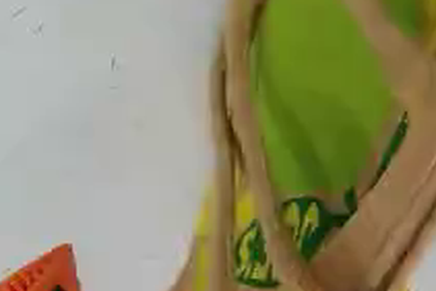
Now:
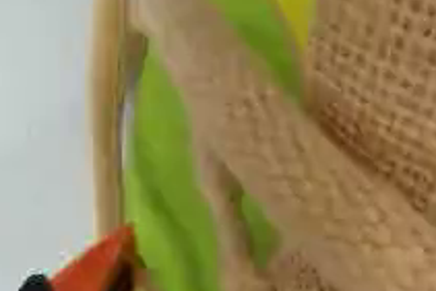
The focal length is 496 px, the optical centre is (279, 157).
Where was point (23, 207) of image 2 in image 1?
[130, 129]
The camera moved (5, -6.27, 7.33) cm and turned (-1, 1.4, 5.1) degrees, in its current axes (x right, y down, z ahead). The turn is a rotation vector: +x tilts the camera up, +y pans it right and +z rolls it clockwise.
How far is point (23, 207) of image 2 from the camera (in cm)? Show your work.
Match in image 1: (130, 129)
Lens distortion: small
With the camera's turn undone = (130, 129) rotated by (1, -1.4, -5.1) degrees = (114, 134)
Shift in x = 114 − 23 = 91 px
Pixels from centre = 114 − 279 = -165 px
Depth = (focal length × move right − pixels from centre × move ahead) ÷ shift = (496 × 5 − (-165) × 7.33) ÷ 91 = (2480 − (-1209.45)) ÷ 91 = 3689.45 ÷ 91 = 40.5 cm
